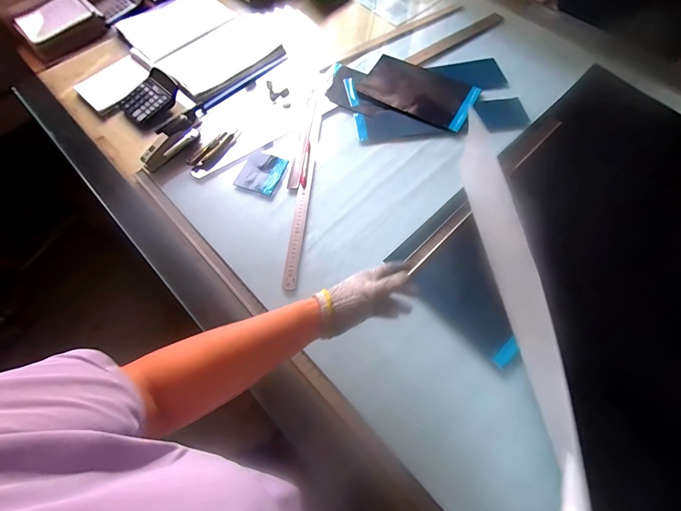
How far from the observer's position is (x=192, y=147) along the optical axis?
820 millimetres

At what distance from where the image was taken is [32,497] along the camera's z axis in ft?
0.566

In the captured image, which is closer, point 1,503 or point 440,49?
point 1,503

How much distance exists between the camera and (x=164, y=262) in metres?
0.680

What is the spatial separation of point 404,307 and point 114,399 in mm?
362

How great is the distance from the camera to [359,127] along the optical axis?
33.11 inches

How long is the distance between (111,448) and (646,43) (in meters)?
2.410

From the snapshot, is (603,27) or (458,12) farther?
(603,27)

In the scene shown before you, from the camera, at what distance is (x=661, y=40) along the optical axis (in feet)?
5.011

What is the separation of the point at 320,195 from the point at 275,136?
0.702 ft

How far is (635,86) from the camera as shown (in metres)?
0.868

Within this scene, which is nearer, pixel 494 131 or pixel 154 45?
pixel 494 131

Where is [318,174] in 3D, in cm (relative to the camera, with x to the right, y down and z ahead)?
(-5.2, -19.1, 76.9)

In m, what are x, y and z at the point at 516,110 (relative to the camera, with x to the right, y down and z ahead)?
(0.464, -0.384, 0.862)

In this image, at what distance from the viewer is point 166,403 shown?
35.3cm

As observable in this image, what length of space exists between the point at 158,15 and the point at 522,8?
1.697 m

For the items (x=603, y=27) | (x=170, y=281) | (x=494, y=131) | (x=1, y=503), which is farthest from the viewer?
(x=603, y=27)

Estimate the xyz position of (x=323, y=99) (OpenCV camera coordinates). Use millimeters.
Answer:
(-46, -428, 897)

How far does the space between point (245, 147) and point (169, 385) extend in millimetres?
624

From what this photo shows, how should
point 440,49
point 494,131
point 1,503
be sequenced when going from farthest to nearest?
point 440,49
point 494,131
point 1,503

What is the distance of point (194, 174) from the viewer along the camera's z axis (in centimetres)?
78.8

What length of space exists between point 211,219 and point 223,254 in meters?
0.089

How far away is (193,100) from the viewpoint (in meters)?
0.887
